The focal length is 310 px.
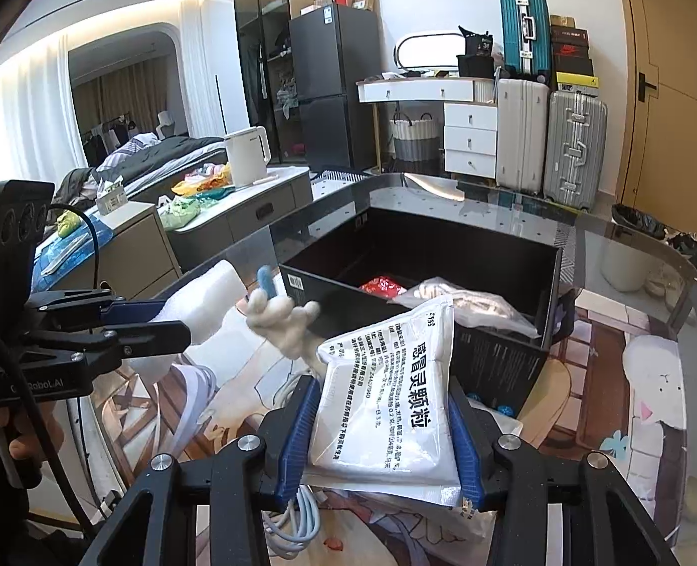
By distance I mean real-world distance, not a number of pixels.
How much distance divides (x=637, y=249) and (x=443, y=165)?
1.852 meters

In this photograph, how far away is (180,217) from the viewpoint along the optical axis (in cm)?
85.4

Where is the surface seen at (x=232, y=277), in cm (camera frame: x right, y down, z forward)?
(-7.3, -0.4, 18.6)

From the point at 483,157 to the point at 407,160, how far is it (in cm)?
54.0

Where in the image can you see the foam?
(208,308)

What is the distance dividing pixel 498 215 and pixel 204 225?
31.80 inches

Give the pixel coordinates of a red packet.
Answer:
[384, 285]

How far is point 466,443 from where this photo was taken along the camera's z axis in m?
0.074

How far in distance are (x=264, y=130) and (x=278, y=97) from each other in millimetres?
1757

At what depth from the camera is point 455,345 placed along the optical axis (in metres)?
0.153

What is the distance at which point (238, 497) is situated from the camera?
55 mm

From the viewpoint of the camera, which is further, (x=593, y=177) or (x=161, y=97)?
(x=161, y=97)

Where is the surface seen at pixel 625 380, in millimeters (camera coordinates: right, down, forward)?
(219, 73, 161)

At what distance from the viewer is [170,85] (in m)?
3.232

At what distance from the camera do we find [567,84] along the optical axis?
1.133 meters

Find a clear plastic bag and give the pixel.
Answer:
[469,303]

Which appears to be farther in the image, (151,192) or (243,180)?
(151,192)

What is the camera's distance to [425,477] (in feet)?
0.253

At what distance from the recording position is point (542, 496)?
0.155 feet

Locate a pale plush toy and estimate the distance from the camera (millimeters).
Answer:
(284, 328), 198 millimeters

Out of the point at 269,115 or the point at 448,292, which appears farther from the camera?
the point at 269,115

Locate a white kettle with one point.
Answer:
(248, 155)

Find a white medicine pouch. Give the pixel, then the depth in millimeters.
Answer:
(389,393), 105 millimeters
